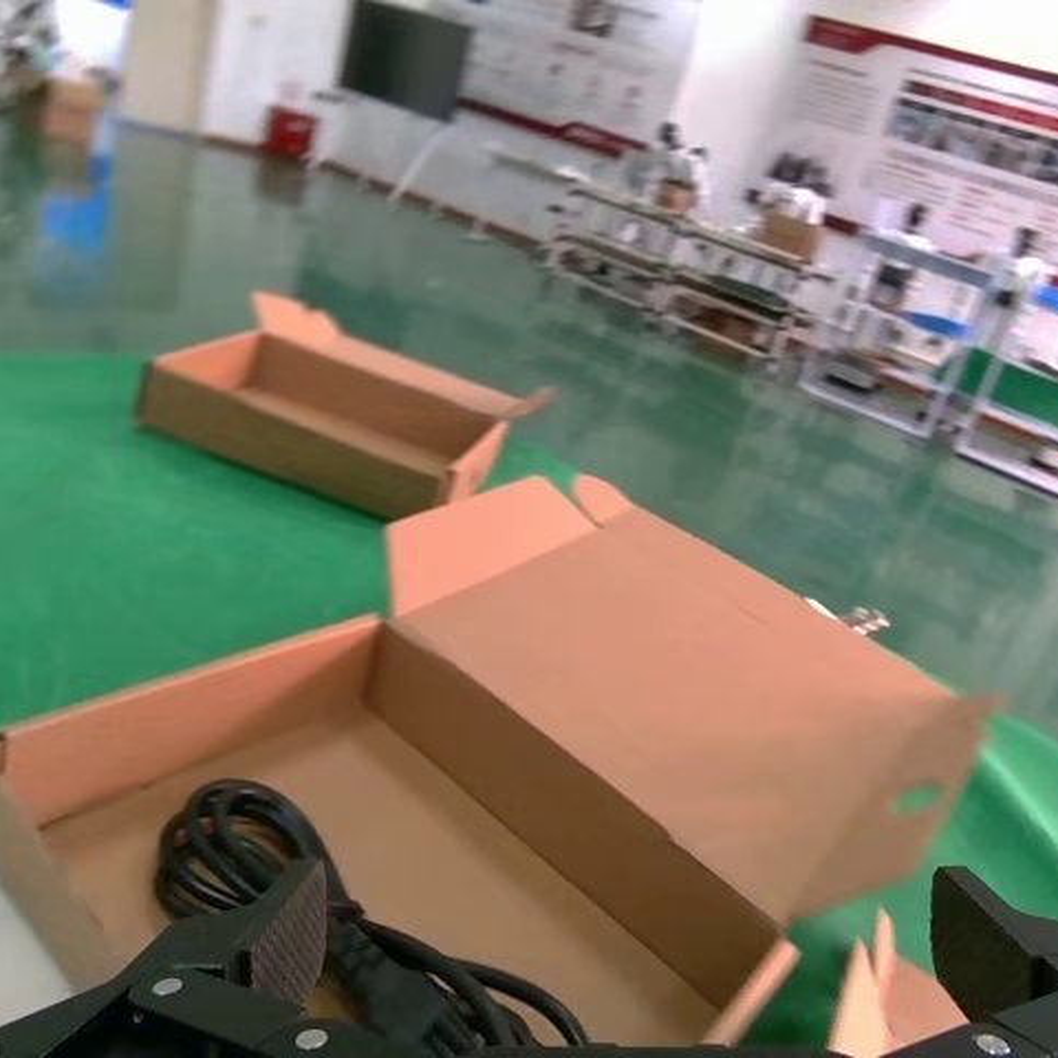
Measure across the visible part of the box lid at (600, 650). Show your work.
True size ≈ 29.8 cm
Endpoints: (387, 531), (932, 837)
Apparent size = √((932 − 387)² + (837 − 531)²) = 625 px
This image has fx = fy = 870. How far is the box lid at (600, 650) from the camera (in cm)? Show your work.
Depth = focal length × true size ÷ apparent size = 870 × 29.8 ÷ 625 = 41.5 cm
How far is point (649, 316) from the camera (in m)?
6.38
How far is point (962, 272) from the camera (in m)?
5.26
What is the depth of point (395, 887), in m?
0.35
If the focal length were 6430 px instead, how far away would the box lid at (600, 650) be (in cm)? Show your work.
Depth = focal length × true size ÷ apparent size = 6430 × 29.8 ÷ 625 = 306.6 cm
